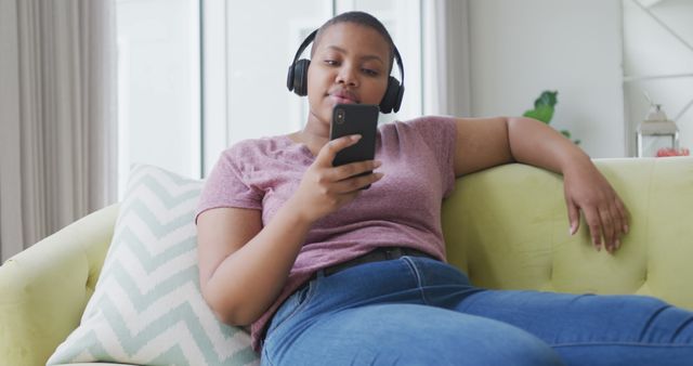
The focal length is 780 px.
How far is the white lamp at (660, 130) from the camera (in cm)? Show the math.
Opposite edges: (655, 103), (655, 156)
True size ≈ 28.8 cm
Apparent size = 156 − 103 = 53 px
Depth = focal length × true size ÷ apparent size = 780 × 28.8 ÷ 53 = 423.8 cm
